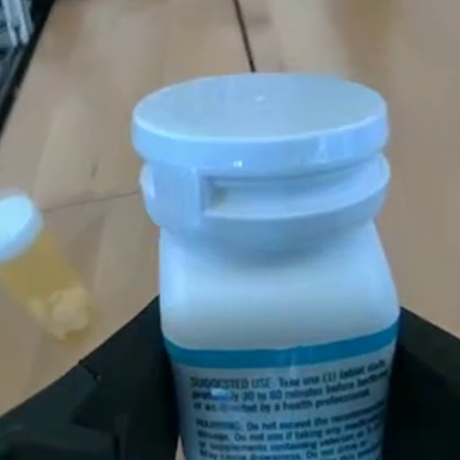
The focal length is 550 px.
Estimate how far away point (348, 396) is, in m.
0.078
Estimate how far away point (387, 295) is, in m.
0.080
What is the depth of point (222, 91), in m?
0.091
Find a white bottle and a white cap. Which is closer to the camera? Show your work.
White bottle: pixel (256, 142), depth: about 7.0 cm
White cap: pixel (2, 227), depth: about 18.9 cm
Compare the depths: 7.0 < 18.9
Answer: white bottle
